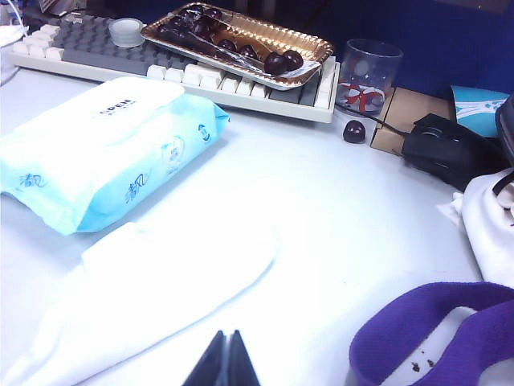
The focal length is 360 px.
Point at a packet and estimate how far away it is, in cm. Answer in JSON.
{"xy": [104, 157], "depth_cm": 28.0}
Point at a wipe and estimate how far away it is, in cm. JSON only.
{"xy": [152, 289], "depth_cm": 24.7}
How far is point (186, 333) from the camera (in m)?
0.235
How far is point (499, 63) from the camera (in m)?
0.515
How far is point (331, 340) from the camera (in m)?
0.243
